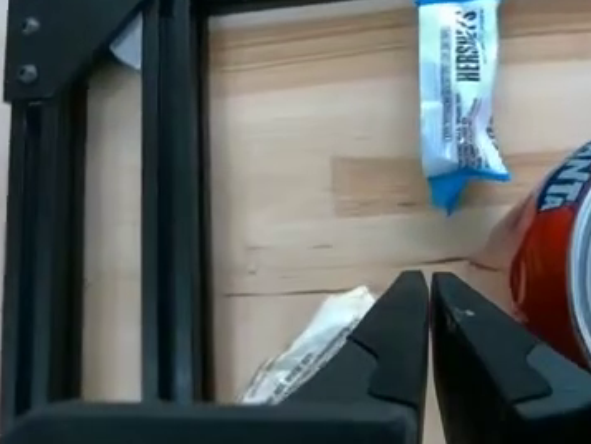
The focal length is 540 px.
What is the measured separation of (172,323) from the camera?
211 millimetres

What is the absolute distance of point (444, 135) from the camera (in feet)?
0.617

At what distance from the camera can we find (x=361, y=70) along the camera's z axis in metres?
0.222

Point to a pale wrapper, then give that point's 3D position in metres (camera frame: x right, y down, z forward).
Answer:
(317, 343), at (0.008, 0.043, 0.194)

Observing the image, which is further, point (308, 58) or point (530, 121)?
point (308, 58)

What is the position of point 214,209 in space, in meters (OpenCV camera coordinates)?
(-0.032, -0.005, 0.228)

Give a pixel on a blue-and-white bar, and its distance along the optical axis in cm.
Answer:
(461, 80), 19.0 cm

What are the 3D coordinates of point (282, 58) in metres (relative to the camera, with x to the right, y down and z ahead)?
(-0.005, -0.070, 0.231)

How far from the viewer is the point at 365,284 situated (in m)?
0.209

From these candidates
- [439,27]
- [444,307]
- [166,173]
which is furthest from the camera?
[166,173]

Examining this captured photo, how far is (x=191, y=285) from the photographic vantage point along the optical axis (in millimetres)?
211

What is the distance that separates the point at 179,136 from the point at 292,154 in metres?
0.045

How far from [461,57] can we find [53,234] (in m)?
0.171

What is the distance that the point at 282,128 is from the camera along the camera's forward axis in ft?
0.743

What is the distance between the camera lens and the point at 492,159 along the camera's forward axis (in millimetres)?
184

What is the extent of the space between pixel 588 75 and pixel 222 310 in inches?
6.88

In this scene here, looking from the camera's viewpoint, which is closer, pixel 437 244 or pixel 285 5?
pixel 437 244

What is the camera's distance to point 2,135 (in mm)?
254

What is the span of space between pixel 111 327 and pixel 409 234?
0.408 ft
